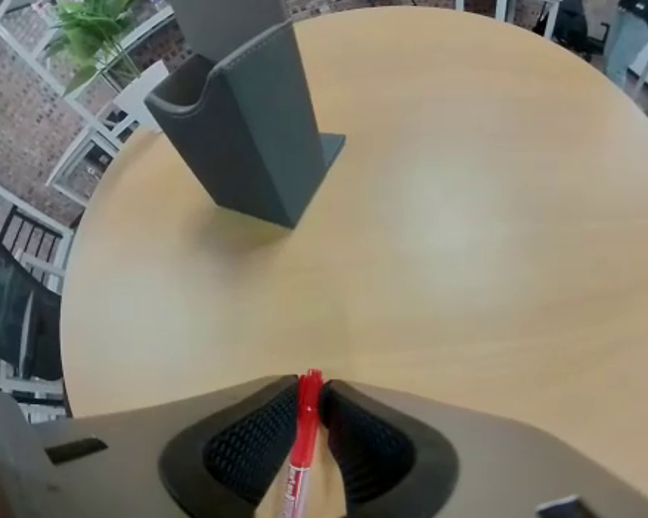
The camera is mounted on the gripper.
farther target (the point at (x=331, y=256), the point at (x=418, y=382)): The point at (x=331, y=256)
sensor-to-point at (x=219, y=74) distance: 3.0 in
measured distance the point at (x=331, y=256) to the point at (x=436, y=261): 2.1 in
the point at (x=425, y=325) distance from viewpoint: 3.7 in
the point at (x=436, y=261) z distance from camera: 4.1 in
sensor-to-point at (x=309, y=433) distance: 3.7 in
